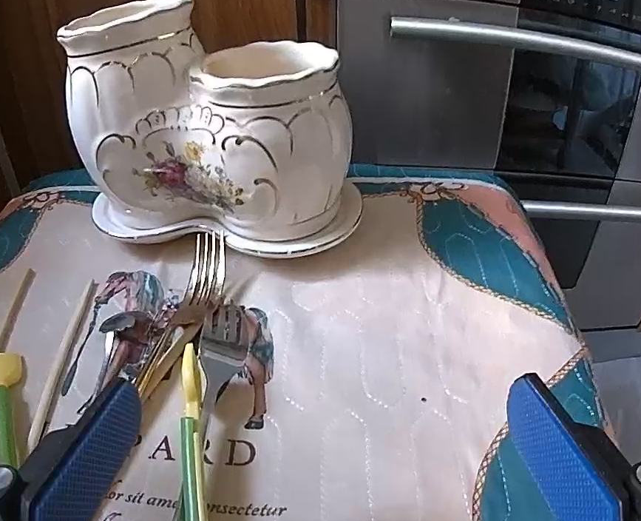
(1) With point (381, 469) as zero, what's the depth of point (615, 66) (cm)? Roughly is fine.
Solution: by 26 cm
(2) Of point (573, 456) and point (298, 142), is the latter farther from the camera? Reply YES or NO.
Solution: YES.
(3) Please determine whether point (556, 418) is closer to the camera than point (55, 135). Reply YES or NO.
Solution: YES.
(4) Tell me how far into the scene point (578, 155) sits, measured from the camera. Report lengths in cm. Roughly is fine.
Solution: It's 52 cm away.
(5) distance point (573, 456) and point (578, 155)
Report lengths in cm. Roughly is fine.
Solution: It comes to 56 cm.
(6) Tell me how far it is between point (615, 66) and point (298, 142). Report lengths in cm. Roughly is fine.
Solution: It comes to 47 cm.
